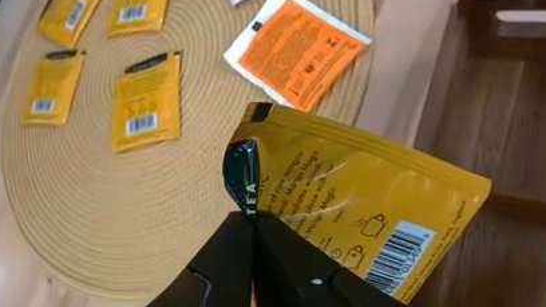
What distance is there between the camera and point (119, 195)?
0.325 metres

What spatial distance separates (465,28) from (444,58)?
0.016 metres

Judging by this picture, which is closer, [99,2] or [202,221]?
[202,221]

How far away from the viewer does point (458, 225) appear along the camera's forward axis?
11.8 centimetres

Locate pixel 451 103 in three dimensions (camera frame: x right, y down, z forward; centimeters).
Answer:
(9.1, -2.6, 23.8)

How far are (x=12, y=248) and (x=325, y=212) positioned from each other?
1.158 ft

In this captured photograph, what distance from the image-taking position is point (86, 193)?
341 mm

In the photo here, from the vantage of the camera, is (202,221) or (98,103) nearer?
(202,221)

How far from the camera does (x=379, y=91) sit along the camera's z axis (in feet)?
0.878

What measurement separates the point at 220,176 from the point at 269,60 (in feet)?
0.277

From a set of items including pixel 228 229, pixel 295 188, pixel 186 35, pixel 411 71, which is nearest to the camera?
pixel 228 229

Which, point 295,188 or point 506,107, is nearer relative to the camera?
point 295,188

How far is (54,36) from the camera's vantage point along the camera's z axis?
40.7 cm

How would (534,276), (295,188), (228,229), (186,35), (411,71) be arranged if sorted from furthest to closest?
(186,35), (411,71), (534,276), (295,188), (228,229)

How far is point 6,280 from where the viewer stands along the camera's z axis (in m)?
0.353

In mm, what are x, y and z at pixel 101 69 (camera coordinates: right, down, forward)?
(-154, -76, 373)

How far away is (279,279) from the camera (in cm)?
7.8

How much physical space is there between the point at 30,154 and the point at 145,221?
0.161 metres

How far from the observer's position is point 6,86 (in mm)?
429

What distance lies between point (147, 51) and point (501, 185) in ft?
0.890

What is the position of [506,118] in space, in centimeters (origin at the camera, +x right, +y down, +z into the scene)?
(11.4, -1.7, 23.0)

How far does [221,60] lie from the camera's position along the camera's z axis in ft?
1.048
